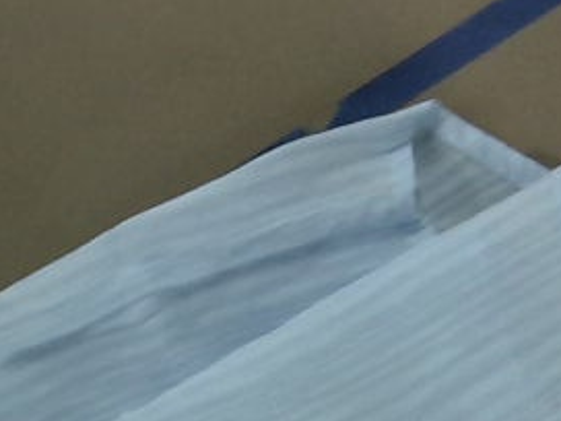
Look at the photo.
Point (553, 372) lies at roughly 24 cm from the camera.
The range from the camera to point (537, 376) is 24 cm.
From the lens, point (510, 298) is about 24 cm away.
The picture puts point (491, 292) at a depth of 24 cm.
